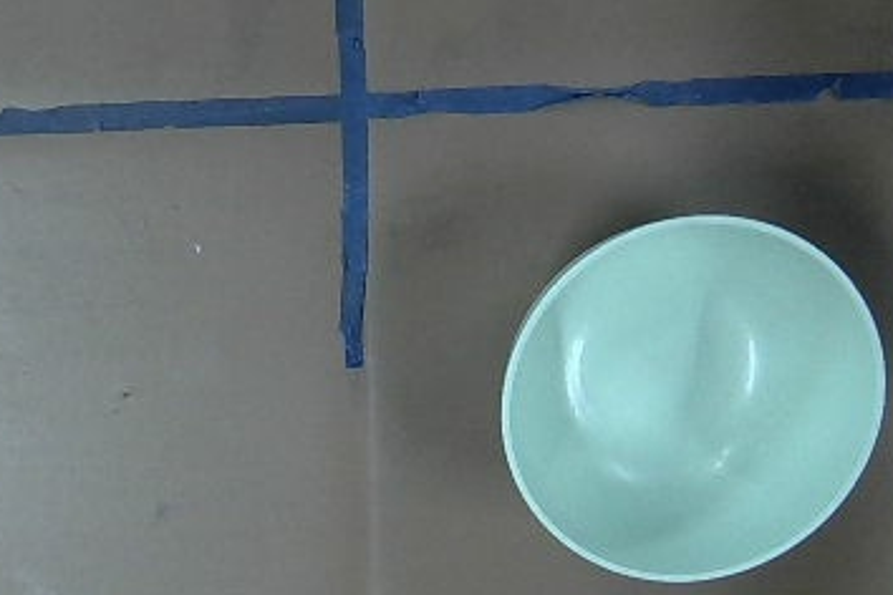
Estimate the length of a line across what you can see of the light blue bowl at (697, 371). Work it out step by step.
True span ≈ 13.3 cm
Edge pixels: (503, 399), (884, 399)
Span in pixels = 884 - 503 = 381 px
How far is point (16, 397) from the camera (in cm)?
46.6
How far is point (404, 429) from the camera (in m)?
0.47
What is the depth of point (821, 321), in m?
0.42
